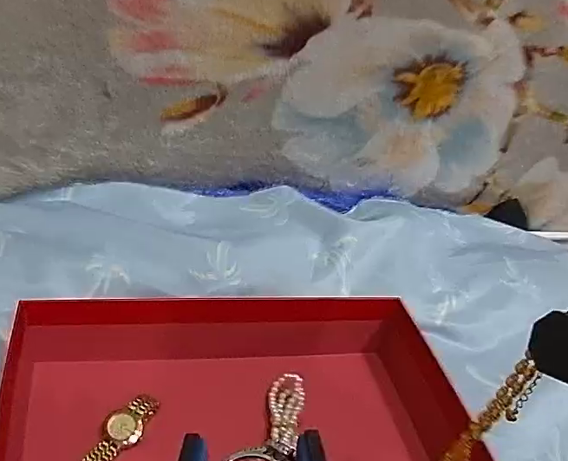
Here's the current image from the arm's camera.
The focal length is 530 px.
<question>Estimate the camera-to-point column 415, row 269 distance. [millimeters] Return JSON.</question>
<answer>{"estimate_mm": 416}</answer>
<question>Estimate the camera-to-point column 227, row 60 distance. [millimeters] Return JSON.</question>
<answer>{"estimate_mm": 398}</answer>
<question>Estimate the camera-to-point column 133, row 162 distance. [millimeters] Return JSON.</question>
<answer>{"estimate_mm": 447}</answer>
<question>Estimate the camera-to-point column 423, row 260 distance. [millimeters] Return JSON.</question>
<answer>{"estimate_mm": 427}</answer>
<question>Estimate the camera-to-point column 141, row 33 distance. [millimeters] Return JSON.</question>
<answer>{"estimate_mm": 370}</answer>
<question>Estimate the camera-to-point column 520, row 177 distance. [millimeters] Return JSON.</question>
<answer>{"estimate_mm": 522}</answer>
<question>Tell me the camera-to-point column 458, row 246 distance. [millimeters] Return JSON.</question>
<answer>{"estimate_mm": 467}</answer>
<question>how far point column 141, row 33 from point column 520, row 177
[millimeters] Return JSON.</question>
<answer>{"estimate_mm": 392}</answer>
